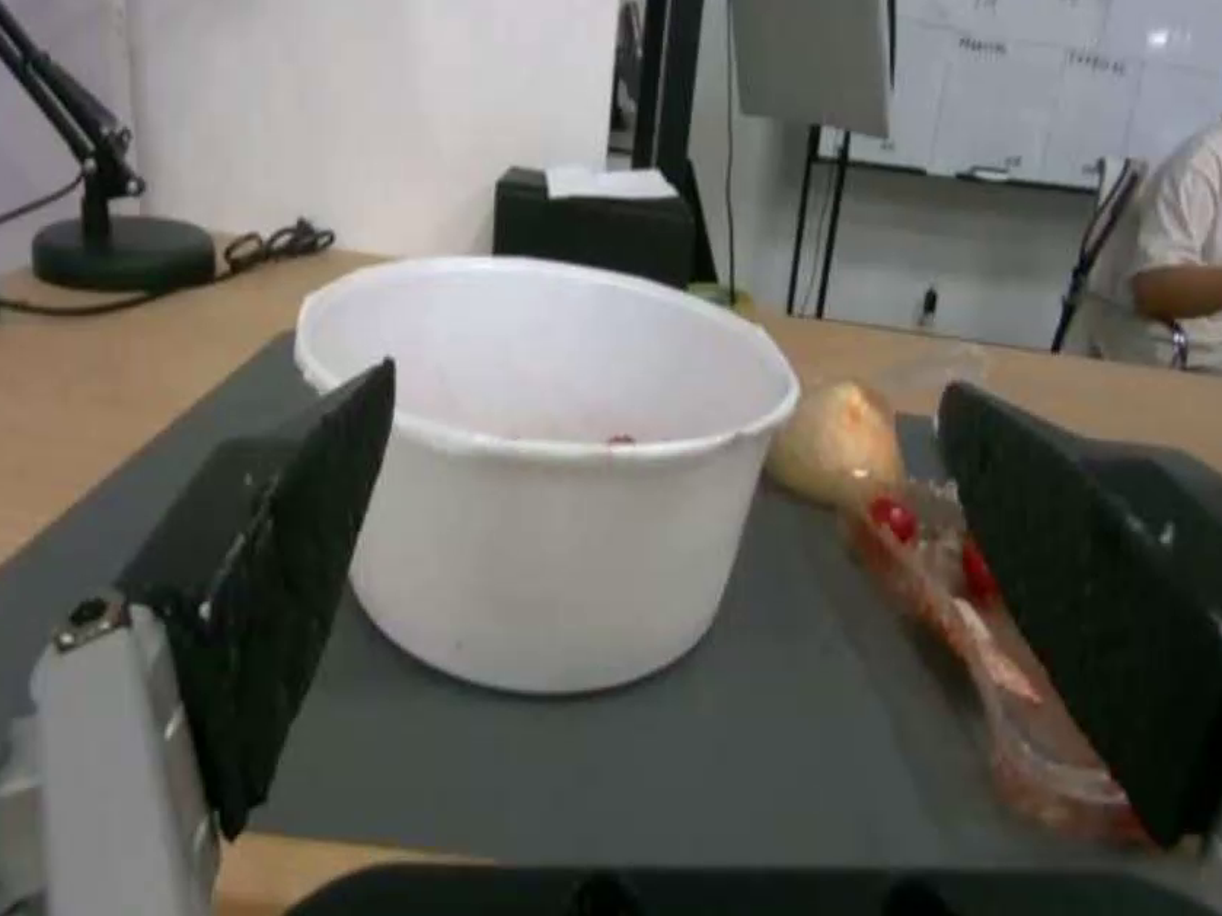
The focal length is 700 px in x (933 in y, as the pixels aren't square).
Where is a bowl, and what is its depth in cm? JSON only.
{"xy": [552, 462], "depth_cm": 22.0}
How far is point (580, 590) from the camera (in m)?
0.246
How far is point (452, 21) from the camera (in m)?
0.745
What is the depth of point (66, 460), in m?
0.364
